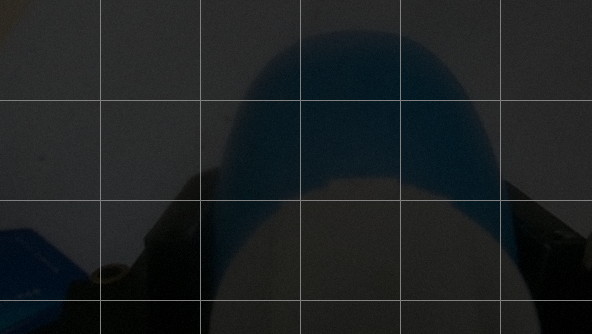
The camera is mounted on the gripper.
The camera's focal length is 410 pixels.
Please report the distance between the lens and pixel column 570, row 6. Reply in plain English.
The z-distance from the camera to pixel column 570, row 6 is 31.4 centimetres.

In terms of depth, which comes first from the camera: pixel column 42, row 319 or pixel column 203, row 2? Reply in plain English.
When pixel column 42, row 319 and pixel column 203, row 2 are compared by distance to the camera, the closer is pixel column 42, row 319.

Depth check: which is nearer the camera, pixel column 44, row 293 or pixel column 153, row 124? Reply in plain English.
Weighing pixel column 44, row 293 against pixel column 153, row 124 for camera distance, the nearer is pixel column 44, row 293.

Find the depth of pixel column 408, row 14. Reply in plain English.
Pixel column 408, row 14 lies at roughly 33.0 centimetres from the camera.

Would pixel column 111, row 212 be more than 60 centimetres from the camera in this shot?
no

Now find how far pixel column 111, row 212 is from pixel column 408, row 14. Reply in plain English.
Pixel column 408, row 14 and pixel column 111, row 212 sit about 30.0 centimetres from each other.

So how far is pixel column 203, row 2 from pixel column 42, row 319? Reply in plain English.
The direct distance between pixel column 203, row 2 and pixel column 42, row 319 works out to 27.2 centimetres.

